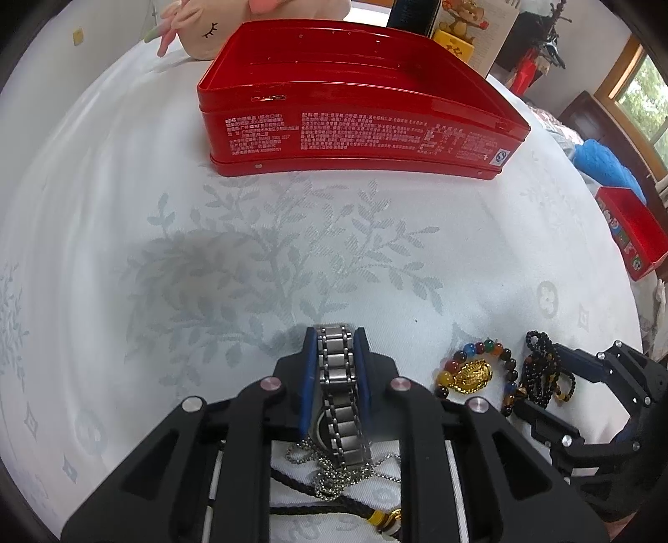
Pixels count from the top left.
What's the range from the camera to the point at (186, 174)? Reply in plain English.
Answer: The depth is 15.4 centimeters.
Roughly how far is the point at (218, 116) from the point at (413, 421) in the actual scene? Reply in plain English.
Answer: Close to 16.3 centimeters.
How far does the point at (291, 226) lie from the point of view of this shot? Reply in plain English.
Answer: The point at (291, 226) sits about 14.7 centimeters away.
